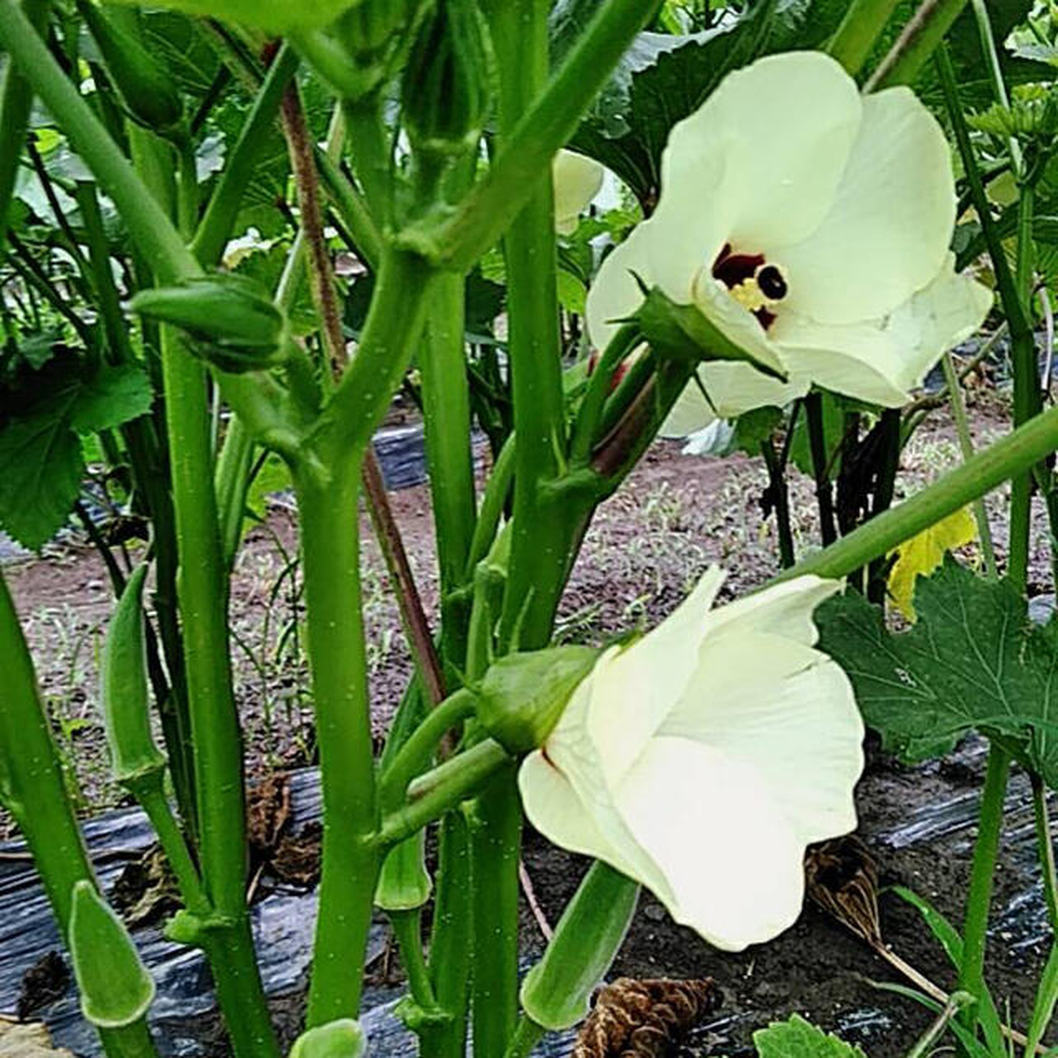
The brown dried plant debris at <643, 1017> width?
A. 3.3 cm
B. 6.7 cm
A
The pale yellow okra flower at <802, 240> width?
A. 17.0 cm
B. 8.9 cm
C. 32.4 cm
B
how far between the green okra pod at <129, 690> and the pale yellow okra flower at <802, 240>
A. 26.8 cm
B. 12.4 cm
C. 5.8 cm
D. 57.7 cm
A
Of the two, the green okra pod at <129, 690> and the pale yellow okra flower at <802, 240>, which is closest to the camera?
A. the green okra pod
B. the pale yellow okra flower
B
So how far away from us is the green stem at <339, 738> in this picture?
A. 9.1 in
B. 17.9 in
B
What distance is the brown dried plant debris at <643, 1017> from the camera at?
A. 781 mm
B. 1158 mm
A
